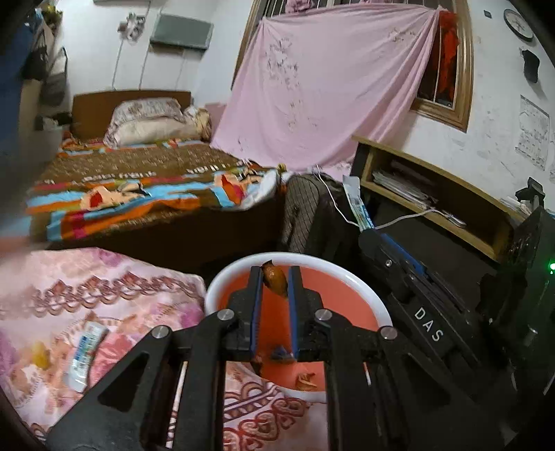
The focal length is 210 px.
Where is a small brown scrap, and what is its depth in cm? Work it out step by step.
Location: (275, 281)
Edge pixels: (272, 263), (278, 295)
Size in the image = √((278 - 272)² + (295 - 263)²) = 33 px
Real size ≈ 1.9 cm
Distance from the camera = focal length × real size / size in the image = 210 × 1.9 / 33 = 12.1 cm
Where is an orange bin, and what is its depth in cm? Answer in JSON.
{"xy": [297, 259], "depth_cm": 39.0}
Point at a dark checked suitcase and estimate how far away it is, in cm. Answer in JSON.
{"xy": [308, 215], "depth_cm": 81.2}
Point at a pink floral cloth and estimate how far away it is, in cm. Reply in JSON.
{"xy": [103, 295], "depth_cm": 16.0}
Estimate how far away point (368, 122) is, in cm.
86.0
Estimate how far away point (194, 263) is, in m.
0.690
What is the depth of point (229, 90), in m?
1.632
